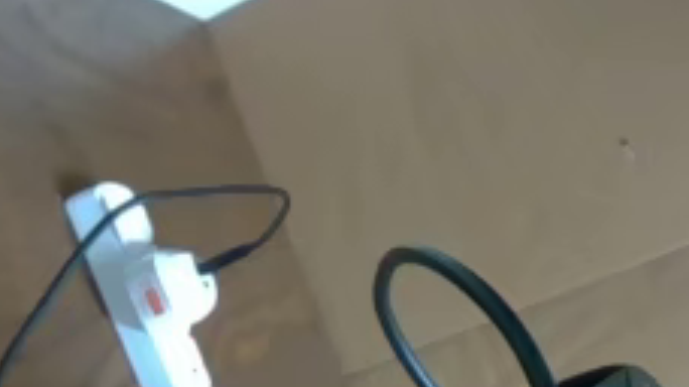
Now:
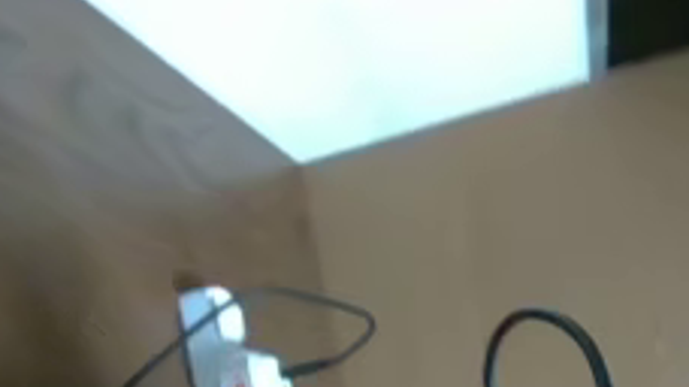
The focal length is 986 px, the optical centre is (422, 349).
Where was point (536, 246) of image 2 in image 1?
[477, 70]
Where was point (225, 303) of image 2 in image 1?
[121, 203]
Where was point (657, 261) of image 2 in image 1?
[613, 66]
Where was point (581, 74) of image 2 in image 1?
out of view
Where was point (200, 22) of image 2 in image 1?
out of view
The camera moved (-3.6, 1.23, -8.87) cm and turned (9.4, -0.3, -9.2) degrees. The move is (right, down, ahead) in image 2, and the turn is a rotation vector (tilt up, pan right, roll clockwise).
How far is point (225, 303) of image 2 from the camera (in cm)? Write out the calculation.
Match in image 1: (121, 203)
Lens distortion: small
With the camera's turn undone = (121, 203) rotated by (-9.4, 0.3, 9.2) degrees = (145, 320)
Shift in x = 145 - 225 = -80 px
Pixels from centre = 145 - 422 = -277 px
Depth = (focal length * move right - pixels from centre * move ahead) / shift = (986 * (-3.6) - (-277) * (-8.87)) / (-80) = (-3549.6 - 2456.99) / (-80) = -6006.59 / (-80) = 75.1 cm
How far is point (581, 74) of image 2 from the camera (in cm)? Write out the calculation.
Match in image 1: out of view, so can't triangulate
Estimated depth ~ 109.0 cm
